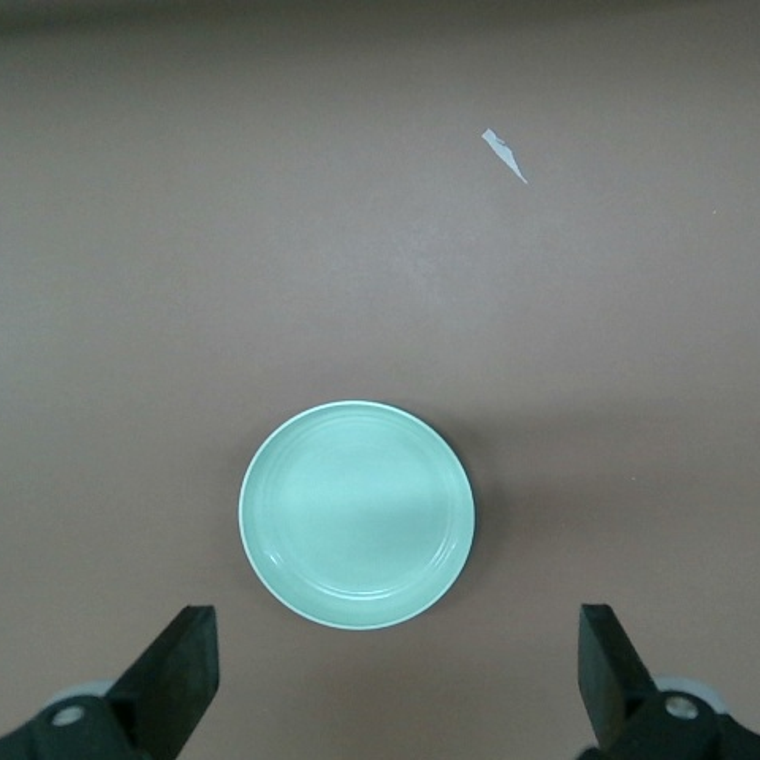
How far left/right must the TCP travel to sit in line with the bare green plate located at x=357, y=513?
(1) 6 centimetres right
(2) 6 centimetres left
2
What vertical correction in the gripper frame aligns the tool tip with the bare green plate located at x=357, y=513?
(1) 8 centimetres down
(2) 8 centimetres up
1
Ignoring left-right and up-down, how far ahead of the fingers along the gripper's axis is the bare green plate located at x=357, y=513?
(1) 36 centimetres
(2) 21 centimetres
1
